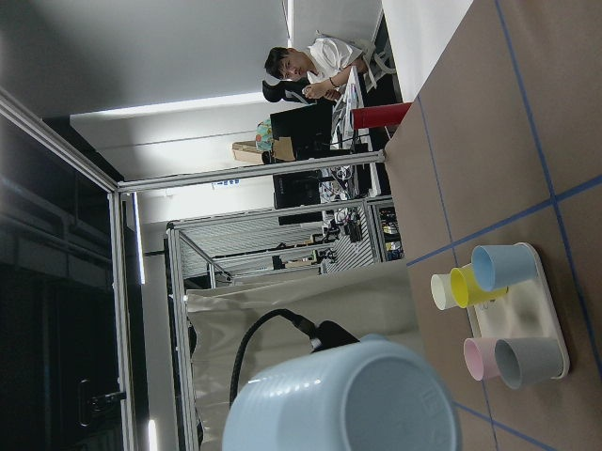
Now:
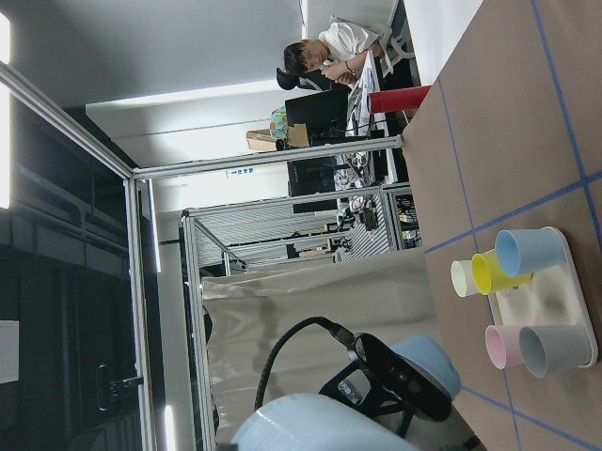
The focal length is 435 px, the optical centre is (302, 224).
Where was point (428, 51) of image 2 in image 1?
[409, 67]
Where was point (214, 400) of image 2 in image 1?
[199, 414]
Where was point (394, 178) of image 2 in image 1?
[377, 191]
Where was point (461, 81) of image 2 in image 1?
[439, 100]
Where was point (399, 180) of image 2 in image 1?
[382, 193]
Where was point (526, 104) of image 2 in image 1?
[499, 125]
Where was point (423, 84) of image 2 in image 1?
[405, 100]
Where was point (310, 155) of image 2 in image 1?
[296, 169]
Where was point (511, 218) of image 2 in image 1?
[487, 233]
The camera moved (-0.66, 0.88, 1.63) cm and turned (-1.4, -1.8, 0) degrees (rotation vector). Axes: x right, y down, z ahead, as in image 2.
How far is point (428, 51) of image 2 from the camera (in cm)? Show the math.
In image 1: (409, 67)
Lens distortion: small
Without the rotation = (409, 67) rotated by (1.4, 1.8, 0) degrees = (425, 54)
Disparity in x = 425 - 428 = -3 px, too small to triangulate
Estimated depth ~ 138.7 cm
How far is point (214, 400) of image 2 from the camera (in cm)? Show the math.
In image 1: (199, 414)
Lens distortion: small
Without the rotation = (199, 414) rotated by (1.4, 1.8, 0) degrees = (214, 400)
Disparity in x = 214 - 214 = 0 px, too small to triangulate
Estimated depth ~ 188.3 cm
